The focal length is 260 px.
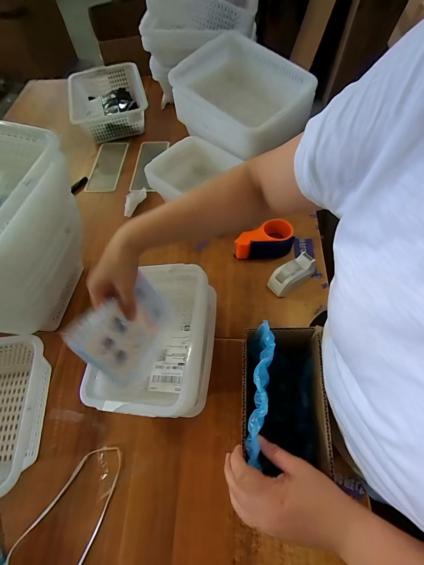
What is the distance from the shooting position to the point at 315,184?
10.97 inches

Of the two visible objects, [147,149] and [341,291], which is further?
[147,149]

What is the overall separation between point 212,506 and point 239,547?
7.0 centimetres

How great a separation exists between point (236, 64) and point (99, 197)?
22.54 inches

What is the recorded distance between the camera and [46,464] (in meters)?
0.489

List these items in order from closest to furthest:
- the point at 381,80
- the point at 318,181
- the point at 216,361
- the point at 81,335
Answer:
the point at 381,80 < the point at 318,181 < the point at 81,335 < the point at 216,361

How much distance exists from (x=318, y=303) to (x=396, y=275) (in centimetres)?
44.4

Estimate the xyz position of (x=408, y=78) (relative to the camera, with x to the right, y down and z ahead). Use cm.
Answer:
(13.3, -13.9, 18.5)

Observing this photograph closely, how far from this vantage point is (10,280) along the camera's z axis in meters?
0.379

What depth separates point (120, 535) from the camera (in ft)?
1.403

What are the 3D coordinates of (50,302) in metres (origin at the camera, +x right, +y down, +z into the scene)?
(-0.314, 0.040, 0.503)

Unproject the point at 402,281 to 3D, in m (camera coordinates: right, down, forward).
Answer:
(0.135, 0.000, 0.188)

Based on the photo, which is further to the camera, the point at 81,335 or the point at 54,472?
the point at 54,472

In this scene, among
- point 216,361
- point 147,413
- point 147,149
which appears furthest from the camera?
point 147,149

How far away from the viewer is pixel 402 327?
0.600 ft

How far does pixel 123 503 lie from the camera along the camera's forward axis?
452 mm

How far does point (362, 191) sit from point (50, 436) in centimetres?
66.2

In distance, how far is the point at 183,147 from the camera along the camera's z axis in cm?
75.3

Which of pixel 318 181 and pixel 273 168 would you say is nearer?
pixel 318 181

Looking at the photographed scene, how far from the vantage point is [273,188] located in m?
0.354

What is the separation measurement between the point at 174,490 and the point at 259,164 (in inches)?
21.54

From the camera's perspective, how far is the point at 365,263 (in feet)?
0.753

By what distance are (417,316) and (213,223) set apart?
0.889 ft
